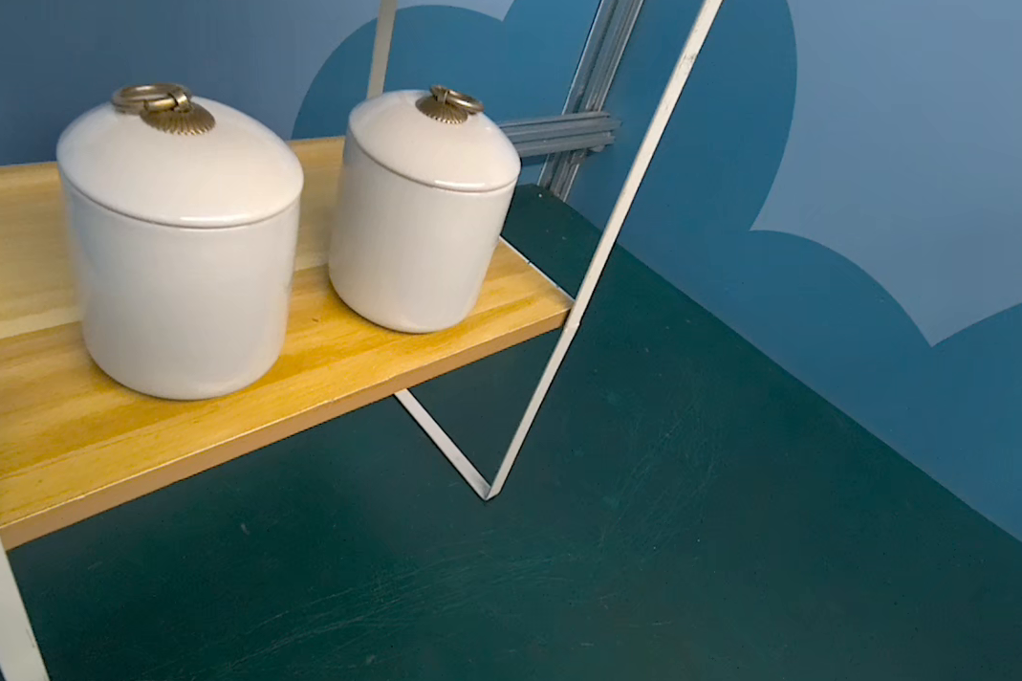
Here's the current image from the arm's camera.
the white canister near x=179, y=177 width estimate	70mm
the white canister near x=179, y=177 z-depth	188mm
